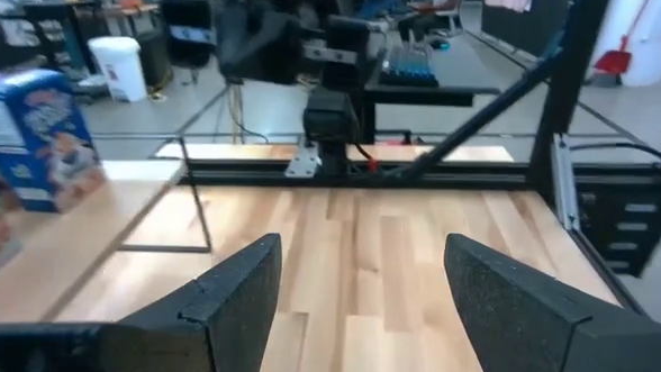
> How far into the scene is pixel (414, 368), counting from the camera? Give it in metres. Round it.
0.4
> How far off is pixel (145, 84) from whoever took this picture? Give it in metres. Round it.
3.9
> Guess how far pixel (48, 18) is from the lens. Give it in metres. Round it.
3.6
